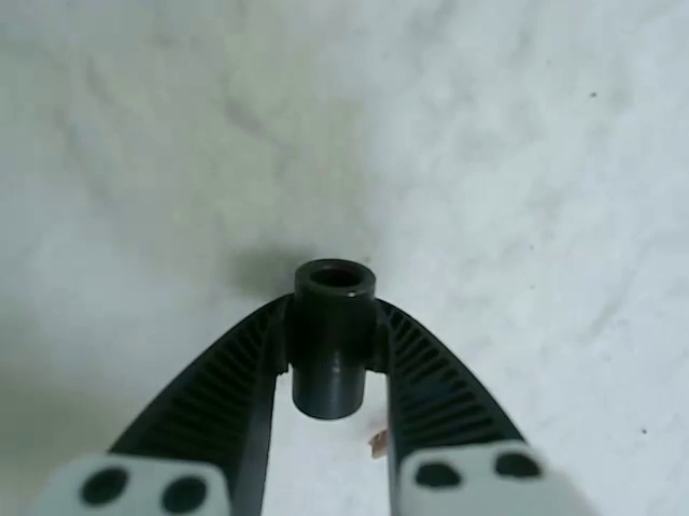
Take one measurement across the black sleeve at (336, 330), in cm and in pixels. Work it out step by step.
Real size ≈ 4.2 cm
Opposite edges: (336, 259), (336, 419)
Size in the image = 419 - 259 = 160 px
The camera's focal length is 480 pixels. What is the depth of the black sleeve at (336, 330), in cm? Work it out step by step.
Depth = focal length * real size / size in the image = 480 * 4.2 / 160 = 12.6 cm
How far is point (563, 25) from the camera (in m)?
0.125
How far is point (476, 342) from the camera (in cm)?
14.7
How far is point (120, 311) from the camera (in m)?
0.134
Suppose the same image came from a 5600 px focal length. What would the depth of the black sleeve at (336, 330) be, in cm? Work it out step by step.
Depth = focal length * real size / size in the image = 5600 * 4.2 / 160 = 147.0 cm
